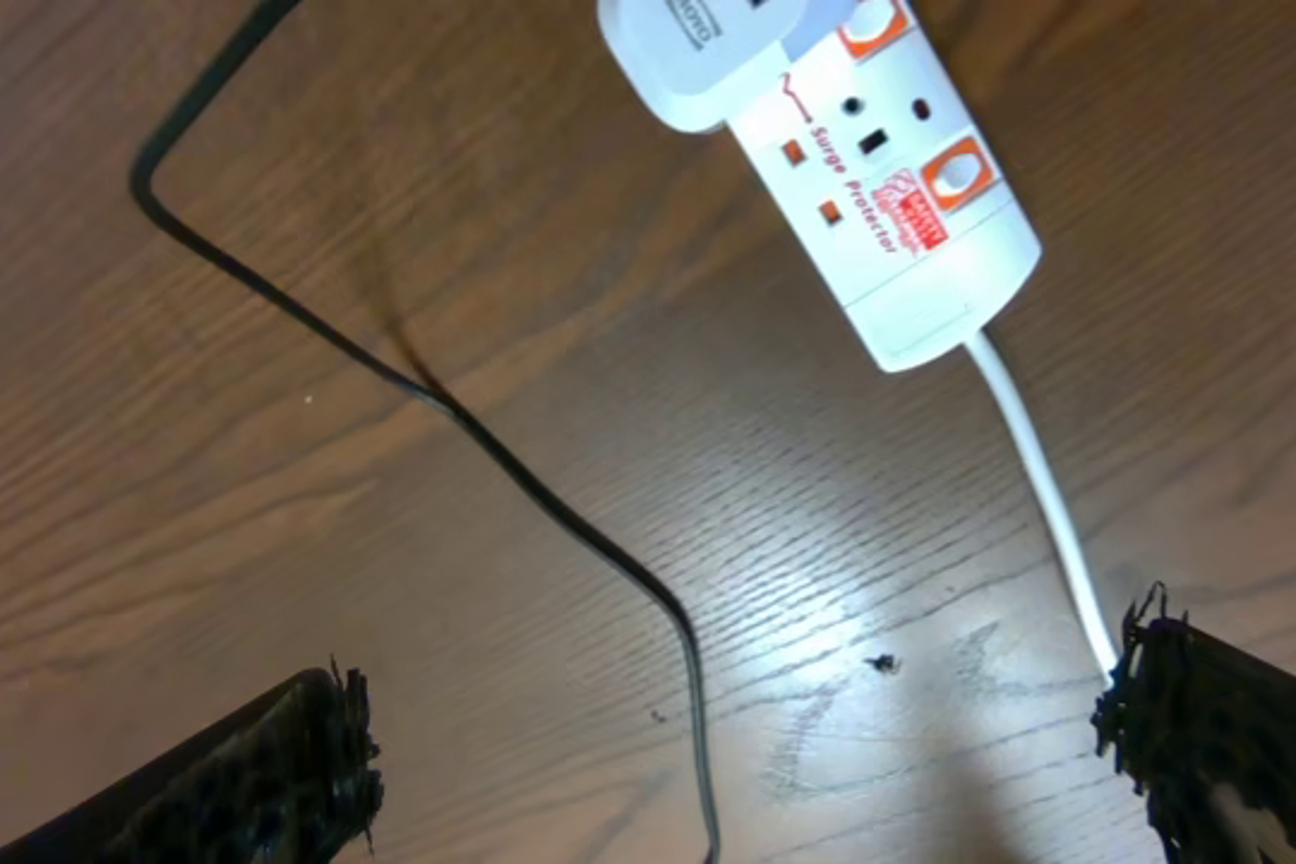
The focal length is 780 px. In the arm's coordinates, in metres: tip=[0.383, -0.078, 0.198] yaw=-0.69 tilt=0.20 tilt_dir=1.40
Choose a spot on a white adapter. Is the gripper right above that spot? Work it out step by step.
White adapter: pixel (841, 106)
Where the gripper would land: (772, 382)
Error right in the picture ≈ 0.020 m
Error up in the picture ≈ 0.093 m
Picture right, in the arm's axes = (cos(yaw), sin(yaw)) = (cos(-0.69), sin(-0.69)) = (0.771, -0.637)
Picture up, in the arm's axes = (-sin(yaw), cos(yaw)) = (0.637, 0.771)
Move = error right × picture right + error up × picture up = 0.020 × (0.771, -0.637) + 0.093 × (0.637, 0.771) = (0.075, 0.059) m
New position = tip + move = (0.383, -0.078) + (0.075, 0.059) = (0.458, -0.019) m
Distance to move = √(0.075² + 0.059²) = 0.095 m
Lined up (within 0.02 m)? 0.095 ≥ 0.02, so no
